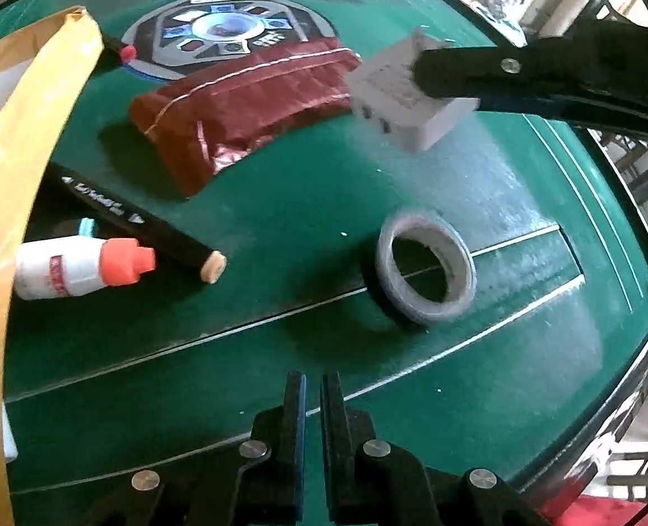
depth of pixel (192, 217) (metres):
0.163
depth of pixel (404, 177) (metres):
0.206
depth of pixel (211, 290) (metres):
0.150
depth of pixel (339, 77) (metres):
0.201
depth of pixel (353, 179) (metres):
0.196
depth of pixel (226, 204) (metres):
0.171
